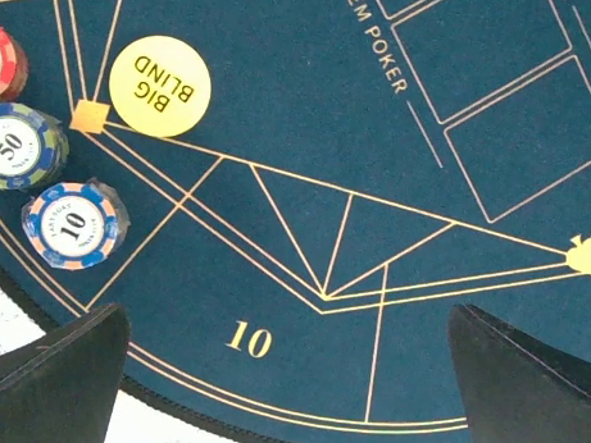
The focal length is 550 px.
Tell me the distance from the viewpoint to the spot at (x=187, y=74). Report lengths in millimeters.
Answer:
~283 millimeters
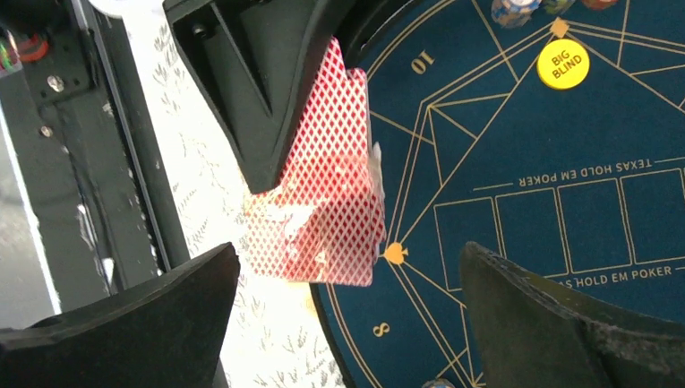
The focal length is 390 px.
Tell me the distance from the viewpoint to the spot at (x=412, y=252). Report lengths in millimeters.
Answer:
~397 millimeters
